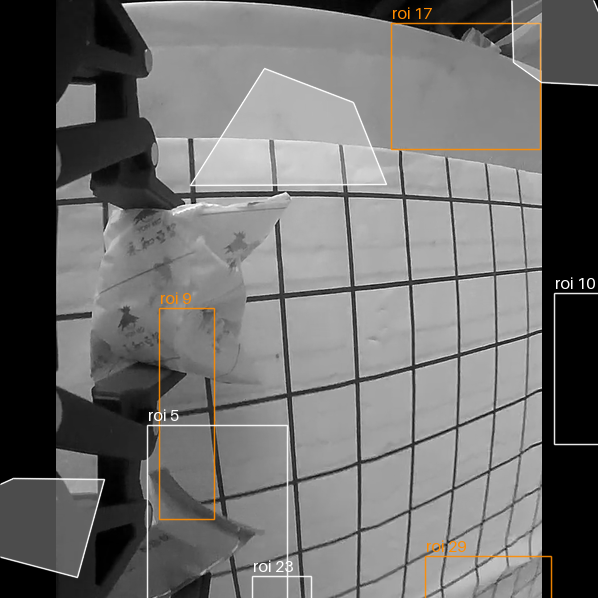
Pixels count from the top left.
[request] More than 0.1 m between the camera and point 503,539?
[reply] Yes.
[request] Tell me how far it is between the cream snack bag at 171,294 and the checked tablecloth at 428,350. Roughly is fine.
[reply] 0.16 m.
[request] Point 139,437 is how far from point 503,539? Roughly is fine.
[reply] 0.33 m.
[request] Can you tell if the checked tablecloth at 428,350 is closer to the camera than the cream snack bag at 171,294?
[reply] No.
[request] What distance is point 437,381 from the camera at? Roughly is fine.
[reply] 0.24 m.
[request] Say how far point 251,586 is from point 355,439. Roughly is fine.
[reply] 0.10 m.
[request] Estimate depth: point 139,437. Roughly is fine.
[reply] 0.09 m.
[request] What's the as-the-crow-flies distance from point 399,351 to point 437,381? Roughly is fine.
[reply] 0.04 m.
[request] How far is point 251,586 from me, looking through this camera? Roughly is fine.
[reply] 0.19 m.
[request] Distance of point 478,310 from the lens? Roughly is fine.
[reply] 0.25 m.
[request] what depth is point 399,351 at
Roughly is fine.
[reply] 0.22 m.
